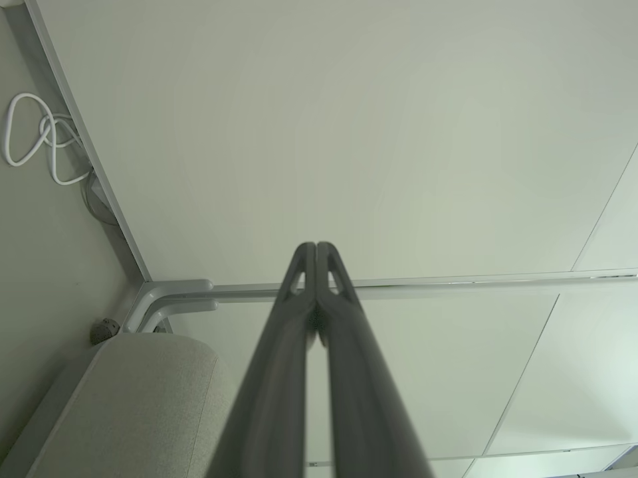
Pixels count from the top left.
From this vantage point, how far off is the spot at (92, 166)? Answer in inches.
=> about 30.1 in
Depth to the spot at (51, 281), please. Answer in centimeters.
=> about 65.5 cm
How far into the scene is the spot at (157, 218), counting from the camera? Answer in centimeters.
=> about 78.0 cm
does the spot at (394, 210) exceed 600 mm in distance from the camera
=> yes
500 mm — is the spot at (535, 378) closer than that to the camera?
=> no
